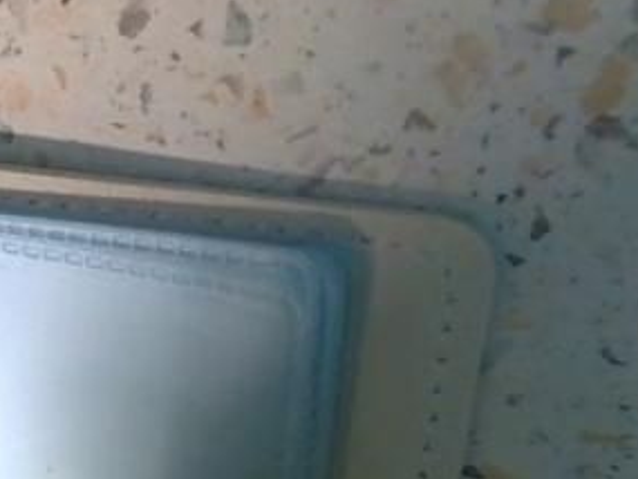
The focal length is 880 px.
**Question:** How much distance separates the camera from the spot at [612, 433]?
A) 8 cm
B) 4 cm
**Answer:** A

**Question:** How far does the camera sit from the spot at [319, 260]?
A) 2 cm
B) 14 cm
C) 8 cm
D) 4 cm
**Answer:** C

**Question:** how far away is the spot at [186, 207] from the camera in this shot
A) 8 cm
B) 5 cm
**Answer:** A

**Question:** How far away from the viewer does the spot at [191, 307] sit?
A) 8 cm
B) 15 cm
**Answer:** A

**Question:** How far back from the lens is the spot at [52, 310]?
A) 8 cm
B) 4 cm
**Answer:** A

